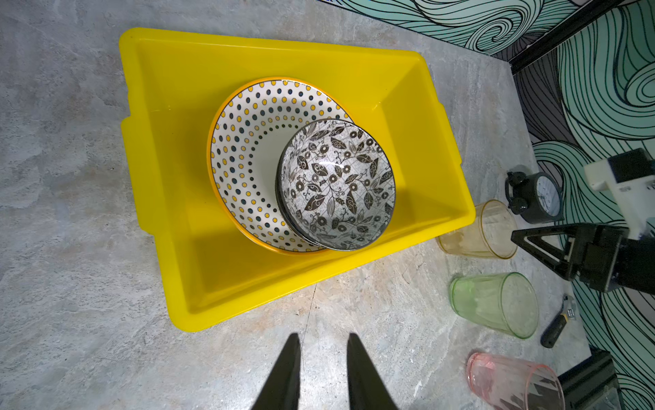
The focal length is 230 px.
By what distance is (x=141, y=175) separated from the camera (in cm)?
17.8

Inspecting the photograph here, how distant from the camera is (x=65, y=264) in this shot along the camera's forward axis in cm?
22.4

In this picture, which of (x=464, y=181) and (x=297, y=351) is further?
(x=464, y=181)

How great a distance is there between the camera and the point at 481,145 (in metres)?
0.516

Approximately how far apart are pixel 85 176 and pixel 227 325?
21.3 cm

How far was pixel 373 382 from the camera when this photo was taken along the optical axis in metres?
0.066

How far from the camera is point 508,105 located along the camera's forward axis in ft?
1.950

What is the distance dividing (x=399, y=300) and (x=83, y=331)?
0.376m

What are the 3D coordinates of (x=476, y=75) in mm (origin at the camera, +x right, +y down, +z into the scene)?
(376, -310, 563)

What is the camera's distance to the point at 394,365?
33.3 cm

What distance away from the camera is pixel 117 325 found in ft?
0.754

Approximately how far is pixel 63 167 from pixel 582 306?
985 mm

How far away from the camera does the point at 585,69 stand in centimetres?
56.0

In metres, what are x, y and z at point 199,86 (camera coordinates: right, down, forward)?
(-0.140, -0.131, 0.261)

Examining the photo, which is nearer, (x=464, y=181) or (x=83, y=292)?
(x=83, y=292)

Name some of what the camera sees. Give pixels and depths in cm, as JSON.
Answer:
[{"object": "worktop", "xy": [89, 248], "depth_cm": 23.3}]

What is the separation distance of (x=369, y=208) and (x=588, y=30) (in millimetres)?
776

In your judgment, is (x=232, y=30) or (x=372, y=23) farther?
(x=372, y=23)
